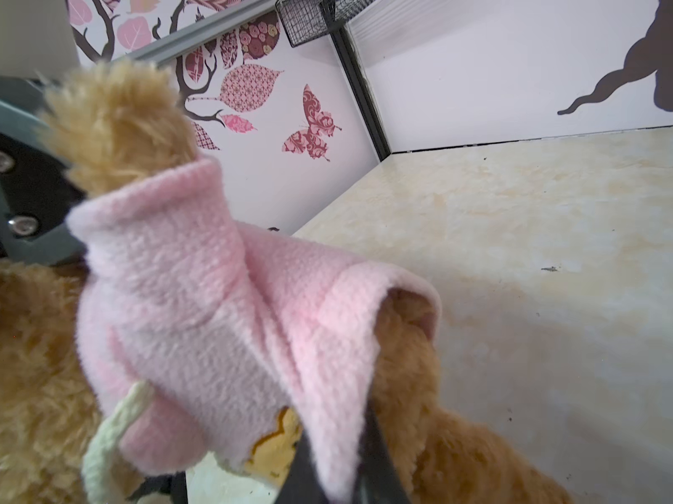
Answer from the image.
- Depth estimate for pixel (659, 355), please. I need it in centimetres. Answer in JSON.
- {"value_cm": 20.4}
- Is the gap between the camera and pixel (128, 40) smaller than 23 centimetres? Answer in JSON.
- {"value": false}
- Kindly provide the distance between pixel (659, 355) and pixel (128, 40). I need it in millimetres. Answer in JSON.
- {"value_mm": 842}
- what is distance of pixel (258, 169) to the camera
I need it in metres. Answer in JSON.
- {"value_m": 0.706}
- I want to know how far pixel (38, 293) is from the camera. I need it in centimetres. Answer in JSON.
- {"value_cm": 10.0}
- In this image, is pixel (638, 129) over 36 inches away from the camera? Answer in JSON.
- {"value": false}
